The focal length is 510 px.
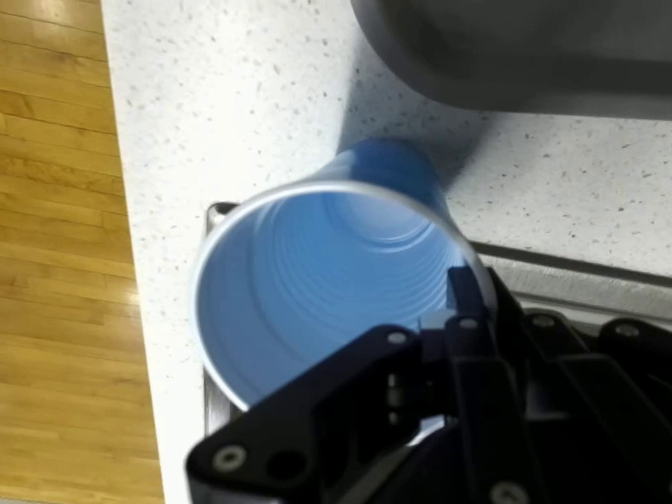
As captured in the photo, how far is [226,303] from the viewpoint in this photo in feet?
0.550

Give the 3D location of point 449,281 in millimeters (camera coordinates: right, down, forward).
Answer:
(35, 9, 154)

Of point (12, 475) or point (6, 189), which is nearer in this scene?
point (6, 189)

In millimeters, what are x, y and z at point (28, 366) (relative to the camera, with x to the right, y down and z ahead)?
(-1083, 406, 1923)

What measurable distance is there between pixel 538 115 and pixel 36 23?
49.33 inches

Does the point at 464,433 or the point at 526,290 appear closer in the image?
the point at 464,433

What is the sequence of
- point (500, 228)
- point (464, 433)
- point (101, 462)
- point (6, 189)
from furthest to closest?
1. point (101, 462)
2. point (6, 189)
3. point (500, 228)
4. point (464, 433)

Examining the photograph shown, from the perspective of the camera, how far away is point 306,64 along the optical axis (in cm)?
21.3

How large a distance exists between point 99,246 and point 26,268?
27.3 cm

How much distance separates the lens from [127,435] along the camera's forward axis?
7.085 ft

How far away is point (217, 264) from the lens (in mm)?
160

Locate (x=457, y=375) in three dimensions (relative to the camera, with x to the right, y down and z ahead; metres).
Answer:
(0.024, 0.024, 0.098)

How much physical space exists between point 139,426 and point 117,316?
2.076 feet

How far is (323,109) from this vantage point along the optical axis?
224 mm

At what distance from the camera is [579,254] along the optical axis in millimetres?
259

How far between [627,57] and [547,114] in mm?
36

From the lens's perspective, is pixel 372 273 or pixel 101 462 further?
pixel 101 462

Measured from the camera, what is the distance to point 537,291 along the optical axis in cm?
27.6

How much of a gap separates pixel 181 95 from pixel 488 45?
0.428 feet

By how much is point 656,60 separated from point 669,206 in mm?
76

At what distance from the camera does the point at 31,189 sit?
1.427m

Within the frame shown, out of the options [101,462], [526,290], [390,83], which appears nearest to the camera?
[390,83]

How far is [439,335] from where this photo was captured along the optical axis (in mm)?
129
